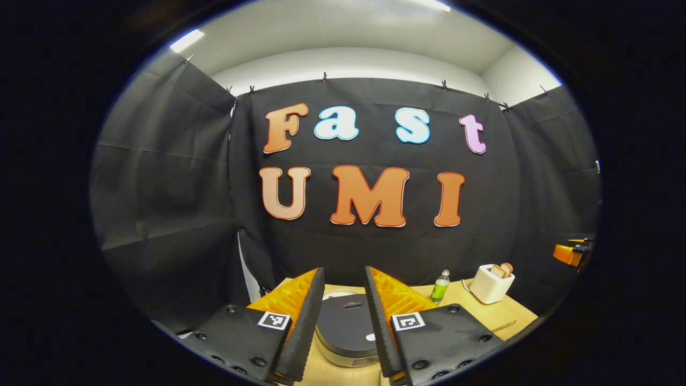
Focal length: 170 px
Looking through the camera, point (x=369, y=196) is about 82.9 centimeters away.
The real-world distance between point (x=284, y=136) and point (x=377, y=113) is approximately 54.3 centimeters.
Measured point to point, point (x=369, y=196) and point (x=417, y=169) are 29.3 centimeters apart.
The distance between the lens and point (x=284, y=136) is 89.7 centimeters.
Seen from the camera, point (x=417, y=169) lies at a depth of 80.0 centimeters.
